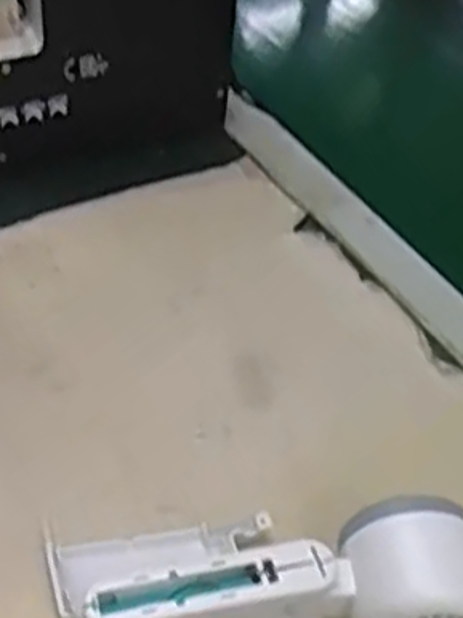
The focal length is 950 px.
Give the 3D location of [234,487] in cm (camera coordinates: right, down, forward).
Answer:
(0.2, 8.7, 45.8)

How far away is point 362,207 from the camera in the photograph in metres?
0.638

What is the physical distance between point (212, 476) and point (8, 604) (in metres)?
0.119

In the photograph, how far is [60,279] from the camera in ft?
1.865

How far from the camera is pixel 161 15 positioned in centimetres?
62.1

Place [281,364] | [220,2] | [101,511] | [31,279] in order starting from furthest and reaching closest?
[220,2]
[31,279]
[281,364]
[101,511]

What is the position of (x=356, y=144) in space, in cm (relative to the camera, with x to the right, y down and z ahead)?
(17.8, -23.3, 145.7)

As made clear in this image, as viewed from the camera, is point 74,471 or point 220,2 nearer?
point 74,471

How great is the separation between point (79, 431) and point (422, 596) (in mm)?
194

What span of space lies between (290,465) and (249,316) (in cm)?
10.7

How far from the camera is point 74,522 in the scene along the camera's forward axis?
0.437 metres

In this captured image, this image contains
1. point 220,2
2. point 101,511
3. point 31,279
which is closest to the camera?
point 101,511

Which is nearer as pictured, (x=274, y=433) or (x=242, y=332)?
(x=274, y=433)

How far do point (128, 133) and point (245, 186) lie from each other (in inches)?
3.30

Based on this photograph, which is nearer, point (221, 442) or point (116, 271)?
point (221, 442)

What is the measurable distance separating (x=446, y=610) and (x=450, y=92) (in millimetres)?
921

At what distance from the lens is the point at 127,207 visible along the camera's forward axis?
24.61 inches

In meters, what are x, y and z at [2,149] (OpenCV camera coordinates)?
(-0.148, -0.102, 0.623)

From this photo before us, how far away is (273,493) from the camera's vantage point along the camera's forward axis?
456mm

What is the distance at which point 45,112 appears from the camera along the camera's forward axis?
0.620m

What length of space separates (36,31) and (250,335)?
0.789 ft

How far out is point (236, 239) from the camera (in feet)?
1.956

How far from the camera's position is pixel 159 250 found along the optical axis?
23.27 inches
